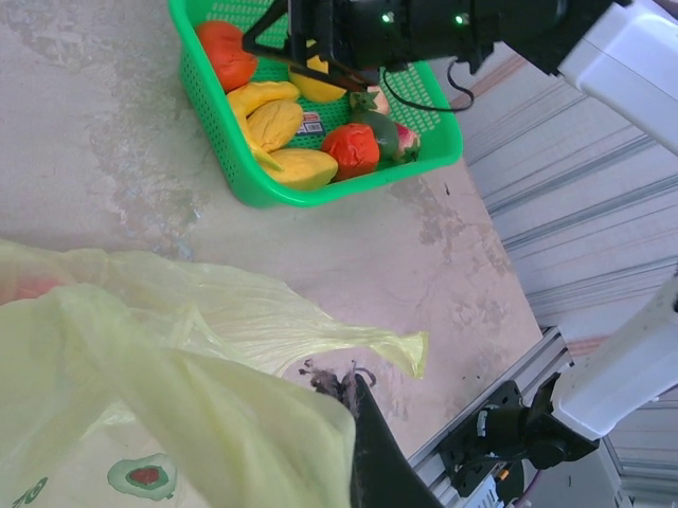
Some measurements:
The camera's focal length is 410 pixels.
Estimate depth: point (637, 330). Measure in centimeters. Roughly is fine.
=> 40 cm.
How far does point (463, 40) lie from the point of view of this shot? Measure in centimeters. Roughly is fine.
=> 31 cm.
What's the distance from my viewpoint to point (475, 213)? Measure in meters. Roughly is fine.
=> 0.74 m.
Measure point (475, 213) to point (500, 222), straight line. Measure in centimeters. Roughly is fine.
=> 11 cm.
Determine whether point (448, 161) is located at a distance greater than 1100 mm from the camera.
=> No.
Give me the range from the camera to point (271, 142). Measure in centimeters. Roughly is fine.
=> 45 cm.
